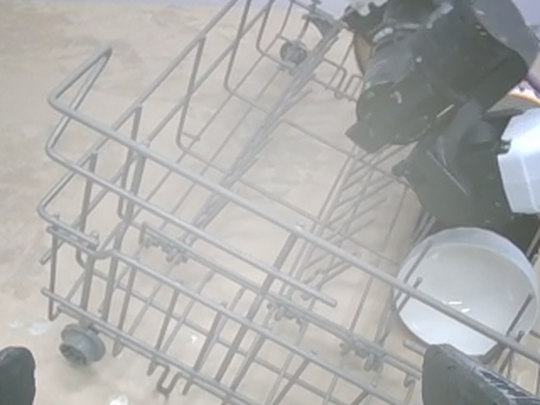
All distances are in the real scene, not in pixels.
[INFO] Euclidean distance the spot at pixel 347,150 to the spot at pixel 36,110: 34 centimeters
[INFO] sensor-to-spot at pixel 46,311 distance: 52 centimeters
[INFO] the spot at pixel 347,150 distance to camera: 76 centimeters
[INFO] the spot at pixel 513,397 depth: 11 centimeters
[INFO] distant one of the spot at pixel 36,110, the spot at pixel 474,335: the spot at pixel 36,110
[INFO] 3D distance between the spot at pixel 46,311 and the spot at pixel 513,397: 48 centimeters
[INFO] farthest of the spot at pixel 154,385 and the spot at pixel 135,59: the spot at pixel 135,59
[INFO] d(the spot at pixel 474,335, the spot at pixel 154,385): 28 centimeters
